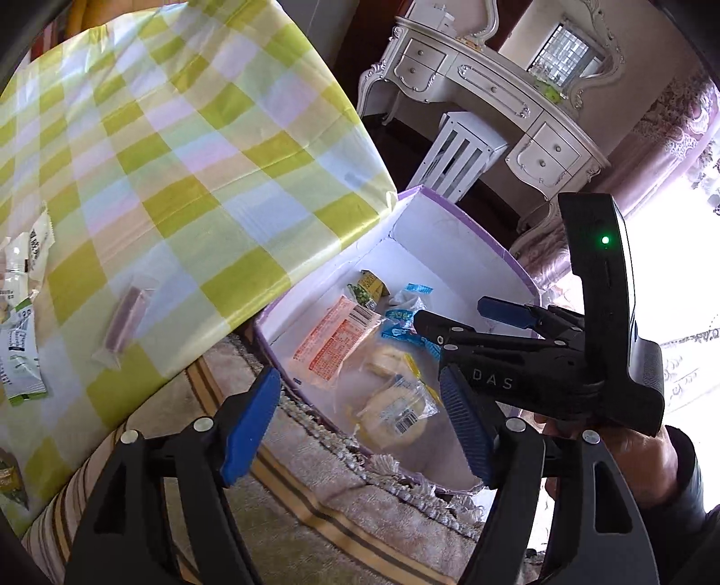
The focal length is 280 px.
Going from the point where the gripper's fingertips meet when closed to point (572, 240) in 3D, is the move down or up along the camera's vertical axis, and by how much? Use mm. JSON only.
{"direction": "up", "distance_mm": 61}

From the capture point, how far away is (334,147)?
0.856ft

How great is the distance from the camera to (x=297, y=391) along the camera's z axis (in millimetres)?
180

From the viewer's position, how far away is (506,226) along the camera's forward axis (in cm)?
157.1

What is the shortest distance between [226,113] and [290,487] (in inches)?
14.14

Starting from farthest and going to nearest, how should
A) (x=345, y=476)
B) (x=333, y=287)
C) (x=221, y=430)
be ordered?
(x=333, y=287), (x=345, y=476), (x=221, y=430)

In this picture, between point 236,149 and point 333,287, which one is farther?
point 333,287

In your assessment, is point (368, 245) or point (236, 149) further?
point (368, 245)

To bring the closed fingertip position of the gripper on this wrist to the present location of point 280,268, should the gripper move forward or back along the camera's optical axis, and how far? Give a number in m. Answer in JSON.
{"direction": "forward", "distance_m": 0.065}

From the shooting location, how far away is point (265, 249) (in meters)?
0.197

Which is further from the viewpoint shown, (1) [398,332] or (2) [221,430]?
(1) [398,332]

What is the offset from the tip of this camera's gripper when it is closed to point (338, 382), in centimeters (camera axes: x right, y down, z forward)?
(-2.5, 5.8, 17.1)

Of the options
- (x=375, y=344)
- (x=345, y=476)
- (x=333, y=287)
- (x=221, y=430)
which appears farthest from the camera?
(x=333, y=287)

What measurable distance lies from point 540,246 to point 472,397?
1.289 metres

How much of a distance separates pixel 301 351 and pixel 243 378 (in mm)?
120

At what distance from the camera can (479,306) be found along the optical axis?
0.236m

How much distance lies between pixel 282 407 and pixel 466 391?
0.359 feet

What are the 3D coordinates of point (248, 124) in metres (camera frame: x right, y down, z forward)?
(-0.126, -0.197, 0.248)

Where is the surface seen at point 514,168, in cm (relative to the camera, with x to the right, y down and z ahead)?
(68.8, -58.7, 100.8)

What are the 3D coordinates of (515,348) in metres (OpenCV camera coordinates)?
(0.079, 0.025, 0.125)

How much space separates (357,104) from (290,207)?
4.985 feet

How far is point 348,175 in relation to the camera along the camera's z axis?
26.7 cm

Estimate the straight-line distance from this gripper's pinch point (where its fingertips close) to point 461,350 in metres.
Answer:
0.050

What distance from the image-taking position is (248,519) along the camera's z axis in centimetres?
8.0

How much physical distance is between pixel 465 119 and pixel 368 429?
1.183 m

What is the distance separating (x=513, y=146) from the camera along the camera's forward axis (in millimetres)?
1029

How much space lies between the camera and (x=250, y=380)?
157 mm
